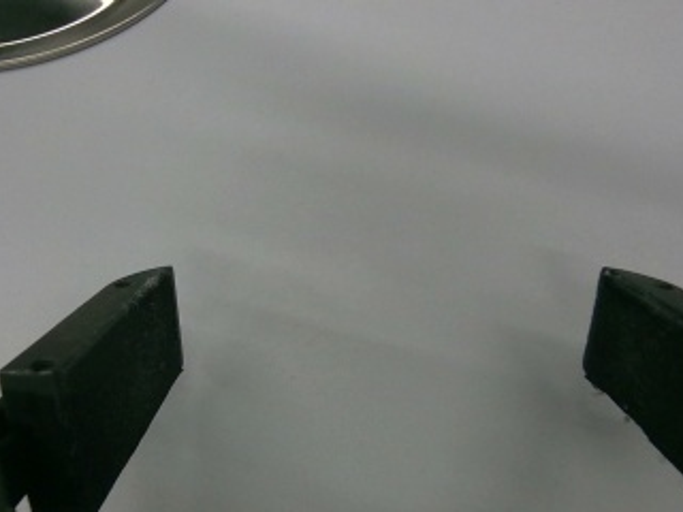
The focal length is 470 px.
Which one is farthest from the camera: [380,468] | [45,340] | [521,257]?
[521,257]

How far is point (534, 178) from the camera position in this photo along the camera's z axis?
0.425ft

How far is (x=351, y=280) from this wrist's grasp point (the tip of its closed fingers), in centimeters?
0.7

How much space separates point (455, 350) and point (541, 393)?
0.068 ft

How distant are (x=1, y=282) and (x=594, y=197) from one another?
0.156m

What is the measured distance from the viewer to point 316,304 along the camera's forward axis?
0.368 feet

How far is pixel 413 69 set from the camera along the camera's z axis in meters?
0.146

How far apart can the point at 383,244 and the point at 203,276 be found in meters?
0.046

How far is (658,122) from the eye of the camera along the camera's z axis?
0.140m

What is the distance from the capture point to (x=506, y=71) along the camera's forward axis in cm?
14.7

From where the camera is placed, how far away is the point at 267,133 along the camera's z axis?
134 mm

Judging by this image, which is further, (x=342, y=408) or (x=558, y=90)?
(x=558, y=90)

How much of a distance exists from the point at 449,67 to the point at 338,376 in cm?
10.3

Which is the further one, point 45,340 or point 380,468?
point 380,468

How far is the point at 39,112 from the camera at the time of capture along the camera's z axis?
136 millimetres

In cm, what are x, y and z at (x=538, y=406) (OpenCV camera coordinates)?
(4.4, 3.4, 10.3)

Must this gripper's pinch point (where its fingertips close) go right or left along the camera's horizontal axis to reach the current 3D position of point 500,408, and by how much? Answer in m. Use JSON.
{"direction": "right", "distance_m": 0.027}

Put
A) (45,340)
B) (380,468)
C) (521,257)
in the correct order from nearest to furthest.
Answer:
(45,340)
(380,468)
(521,257)

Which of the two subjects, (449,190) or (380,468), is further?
(449,190)

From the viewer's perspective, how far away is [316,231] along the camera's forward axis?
0.121 meters

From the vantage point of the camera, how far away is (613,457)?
9.9cm

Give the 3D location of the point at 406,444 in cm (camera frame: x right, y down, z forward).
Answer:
(1.4, 4.0, 9.9)

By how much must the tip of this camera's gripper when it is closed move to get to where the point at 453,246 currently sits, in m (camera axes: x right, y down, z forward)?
(0.020, -0.009, 0.007)

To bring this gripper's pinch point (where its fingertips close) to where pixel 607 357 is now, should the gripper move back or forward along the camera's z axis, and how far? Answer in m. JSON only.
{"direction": "back", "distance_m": 0.031}

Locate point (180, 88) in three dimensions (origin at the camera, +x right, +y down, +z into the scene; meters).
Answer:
(-0.049, -0.051, 0.141)
